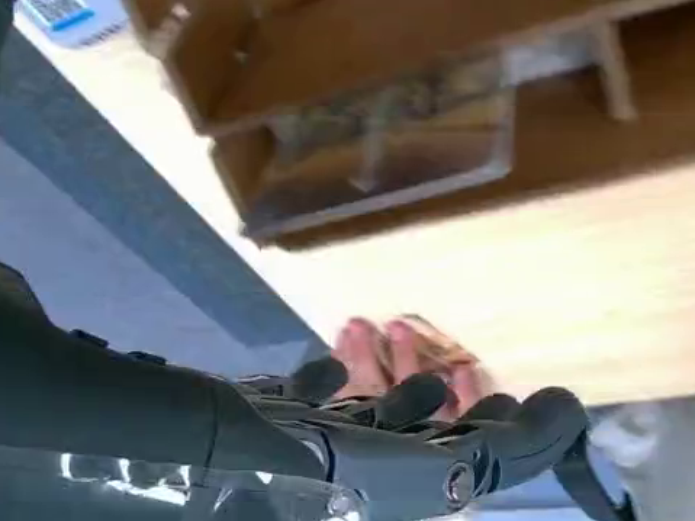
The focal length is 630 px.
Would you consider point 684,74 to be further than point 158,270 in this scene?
No

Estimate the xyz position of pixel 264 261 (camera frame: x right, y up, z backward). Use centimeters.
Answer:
(-5.3, -0.1, -42.2)

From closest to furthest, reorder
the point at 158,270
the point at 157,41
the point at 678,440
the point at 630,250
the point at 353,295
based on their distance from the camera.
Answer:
the point at 157,41, the point at 630,250, the point at 353,295, the point at 678,440, the point at 158,270

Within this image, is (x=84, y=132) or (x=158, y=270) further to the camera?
(x=158, y=270)

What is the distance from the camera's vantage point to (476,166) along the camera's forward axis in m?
0.104

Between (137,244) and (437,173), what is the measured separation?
1807mm

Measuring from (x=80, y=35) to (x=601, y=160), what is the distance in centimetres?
21.9

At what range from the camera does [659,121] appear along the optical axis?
0.132m

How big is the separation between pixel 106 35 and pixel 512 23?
189mm

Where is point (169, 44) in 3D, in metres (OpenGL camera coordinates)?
(-0.044, 0.055, -0.162)

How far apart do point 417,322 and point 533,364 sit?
0.352ft

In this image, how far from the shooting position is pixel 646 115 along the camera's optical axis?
135 mm

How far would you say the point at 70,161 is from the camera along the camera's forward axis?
157.3cm

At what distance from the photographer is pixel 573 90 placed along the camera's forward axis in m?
0.151

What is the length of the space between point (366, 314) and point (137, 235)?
145.0 centimetres

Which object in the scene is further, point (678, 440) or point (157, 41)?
point (678, 440)

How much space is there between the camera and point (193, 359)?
93.69 inches

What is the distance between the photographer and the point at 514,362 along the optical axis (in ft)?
1.599

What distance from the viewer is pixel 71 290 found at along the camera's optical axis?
2.069 metres

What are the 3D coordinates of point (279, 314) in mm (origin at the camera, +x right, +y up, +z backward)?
(-211, -170, -2043)

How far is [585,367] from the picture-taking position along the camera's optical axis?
1.582 feet

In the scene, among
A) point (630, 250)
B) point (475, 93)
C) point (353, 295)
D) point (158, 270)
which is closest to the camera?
point (475, 93)

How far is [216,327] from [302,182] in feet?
6.819
